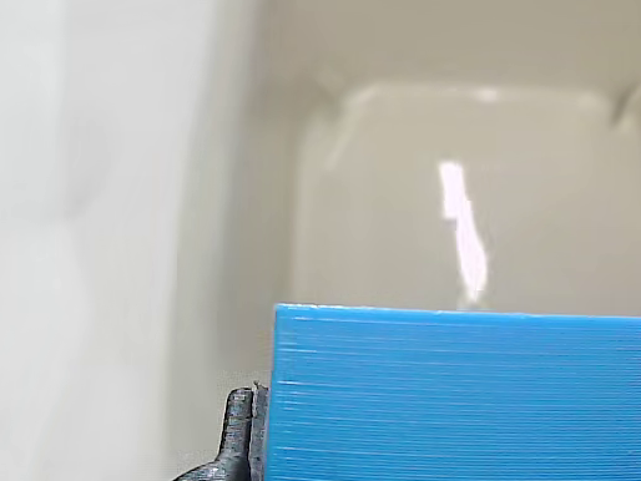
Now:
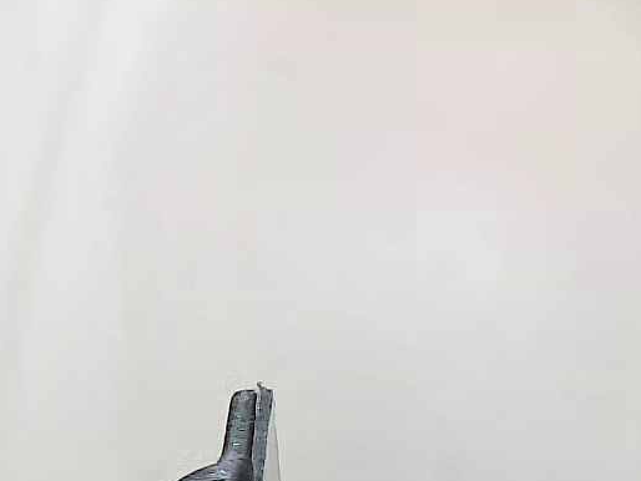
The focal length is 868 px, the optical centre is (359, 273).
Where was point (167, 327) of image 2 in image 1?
out of view
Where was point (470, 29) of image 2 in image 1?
out of view
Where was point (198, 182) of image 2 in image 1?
out of view
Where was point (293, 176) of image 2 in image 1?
out of view
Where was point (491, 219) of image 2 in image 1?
out of view
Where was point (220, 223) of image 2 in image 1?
out of view
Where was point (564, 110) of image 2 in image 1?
out of view
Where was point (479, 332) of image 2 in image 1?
out of view
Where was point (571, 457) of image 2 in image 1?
out of view
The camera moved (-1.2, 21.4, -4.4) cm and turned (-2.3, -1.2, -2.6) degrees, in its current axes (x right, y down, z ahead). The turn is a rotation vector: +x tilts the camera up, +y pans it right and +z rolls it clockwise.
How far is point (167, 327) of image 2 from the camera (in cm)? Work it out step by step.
Match in image 1: out of view, so can't triangulate
Depth ≈ 27.4 cm
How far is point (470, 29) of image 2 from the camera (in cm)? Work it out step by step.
Match in image 1: out of view, so can't triangulate
Depth ≈ 31.5 cm
